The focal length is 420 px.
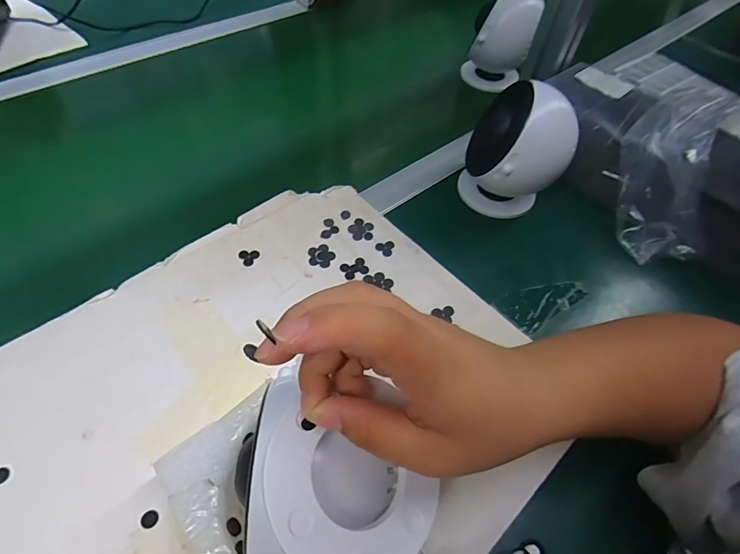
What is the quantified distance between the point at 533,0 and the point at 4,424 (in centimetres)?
70.8

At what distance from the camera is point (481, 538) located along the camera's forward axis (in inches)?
10.87

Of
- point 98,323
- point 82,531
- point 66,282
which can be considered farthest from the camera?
point 66,282

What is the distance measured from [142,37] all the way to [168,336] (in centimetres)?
56.6

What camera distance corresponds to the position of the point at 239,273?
38.8cm

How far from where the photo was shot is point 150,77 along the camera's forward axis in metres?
1.051

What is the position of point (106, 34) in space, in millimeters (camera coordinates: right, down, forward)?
(-402, -369, 635)

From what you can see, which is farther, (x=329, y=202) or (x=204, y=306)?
(x=329, y=202)

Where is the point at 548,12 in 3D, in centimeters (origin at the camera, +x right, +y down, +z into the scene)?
(20.2, -30.0, 47.2)

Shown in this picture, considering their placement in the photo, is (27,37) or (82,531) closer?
(82,531)

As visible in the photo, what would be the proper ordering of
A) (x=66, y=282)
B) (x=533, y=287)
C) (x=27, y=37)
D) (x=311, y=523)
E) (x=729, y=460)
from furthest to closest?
(x=66, y=282), (x=27, y=37), (x=533, y=287), (x=729, y=460), (x=311, y=523)

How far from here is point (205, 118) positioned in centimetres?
116.4

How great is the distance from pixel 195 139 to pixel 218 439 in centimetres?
110.6

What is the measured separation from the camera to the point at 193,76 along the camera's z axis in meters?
1.101

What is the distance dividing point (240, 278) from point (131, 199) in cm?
94.7

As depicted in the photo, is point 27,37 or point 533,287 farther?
point 27,37

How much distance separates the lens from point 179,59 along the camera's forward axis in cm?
106.7

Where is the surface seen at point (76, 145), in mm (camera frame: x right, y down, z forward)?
(-718, -321, 1019)

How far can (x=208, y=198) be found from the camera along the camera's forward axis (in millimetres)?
1240

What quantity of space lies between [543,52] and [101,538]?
62.1cm

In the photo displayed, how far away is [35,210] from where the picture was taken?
101.5 cm

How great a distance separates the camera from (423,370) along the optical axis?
14.4cm

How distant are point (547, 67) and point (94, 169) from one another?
1.074 metres
